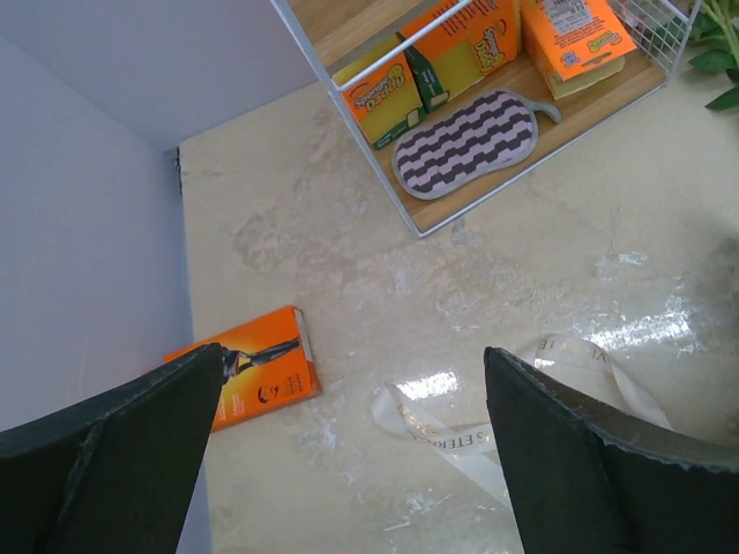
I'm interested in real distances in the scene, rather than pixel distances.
How much is the distance from the point at <156, 162> to the point at <89, 444>? No need to be exact. Don't use digits.

Sixty-six centimetres

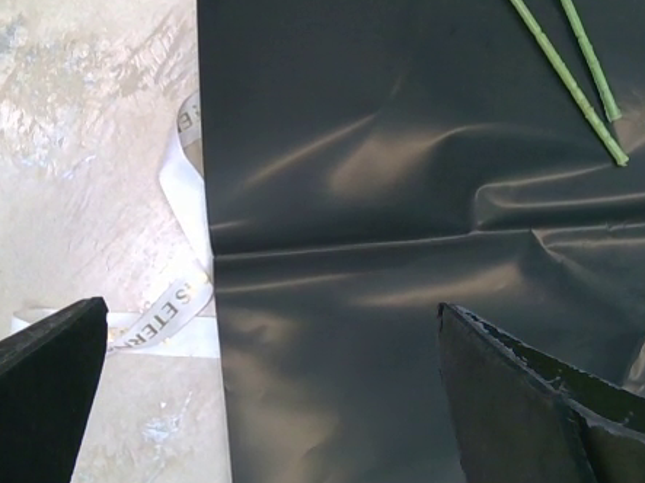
How much is the distance from the point at <207, 378> to the point at <56, 291>? No need to be exact. Don't use digits.

Eleven centimetres

